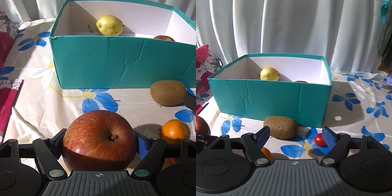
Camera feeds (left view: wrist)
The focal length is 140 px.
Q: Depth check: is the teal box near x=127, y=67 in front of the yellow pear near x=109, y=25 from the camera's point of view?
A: Yep.
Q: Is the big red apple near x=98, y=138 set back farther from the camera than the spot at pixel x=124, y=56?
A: Nope.
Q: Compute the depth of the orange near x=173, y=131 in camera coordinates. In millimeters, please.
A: 179 millimeters.
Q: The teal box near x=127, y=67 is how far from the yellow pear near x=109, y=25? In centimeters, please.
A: 15.7 centimeters.
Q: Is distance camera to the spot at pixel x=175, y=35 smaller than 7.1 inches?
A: Nope.
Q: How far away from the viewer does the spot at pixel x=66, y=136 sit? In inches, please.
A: 4.3 inches.
